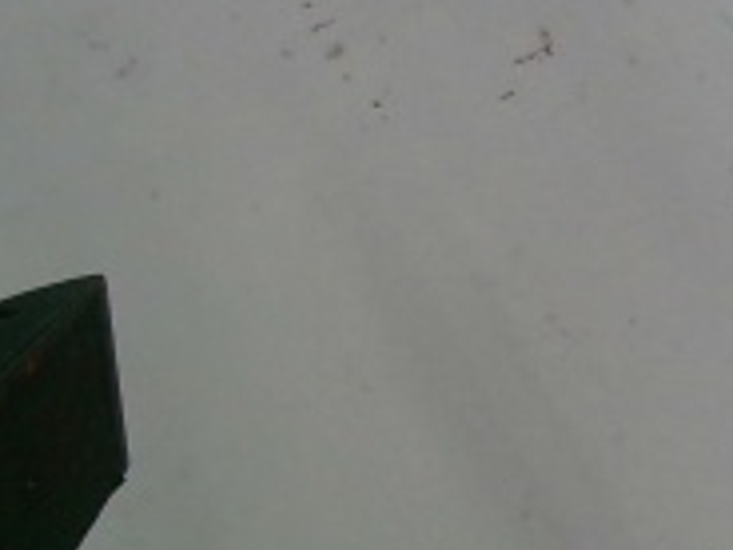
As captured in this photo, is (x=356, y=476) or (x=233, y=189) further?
(x=233, y=189)

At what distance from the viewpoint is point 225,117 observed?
28.1cm

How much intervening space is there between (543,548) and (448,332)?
0.07 meters

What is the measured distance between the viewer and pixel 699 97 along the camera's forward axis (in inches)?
10.42

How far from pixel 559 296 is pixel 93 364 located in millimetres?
188

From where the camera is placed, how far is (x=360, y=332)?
0.861ft

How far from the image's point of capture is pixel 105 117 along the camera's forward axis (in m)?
0.29

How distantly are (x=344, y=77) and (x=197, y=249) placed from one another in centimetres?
7.1

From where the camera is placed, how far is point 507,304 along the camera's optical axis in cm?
25.9

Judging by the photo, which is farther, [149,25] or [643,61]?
[149,25]

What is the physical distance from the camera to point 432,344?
0.26 meters

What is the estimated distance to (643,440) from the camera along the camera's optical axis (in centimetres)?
24.7

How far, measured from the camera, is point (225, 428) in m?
0.26

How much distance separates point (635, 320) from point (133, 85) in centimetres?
17.5

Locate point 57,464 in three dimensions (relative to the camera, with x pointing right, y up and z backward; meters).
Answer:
(-0.028, -0.018, -0.084)

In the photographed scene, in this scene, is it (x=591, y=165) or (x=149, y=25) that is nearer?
(x=591, y=165)

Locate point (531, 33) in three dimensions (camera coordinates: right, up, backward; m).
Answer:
(0.054, 0.078, -0.275)

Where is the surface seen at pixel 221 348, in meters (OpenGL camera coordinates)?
(-0.043, -0.022, -0.267)

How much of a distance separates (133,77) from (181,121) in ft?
0.07

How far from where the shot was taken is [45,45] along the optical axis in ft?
0.96

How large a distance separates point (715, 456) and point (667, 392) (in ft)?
0.07
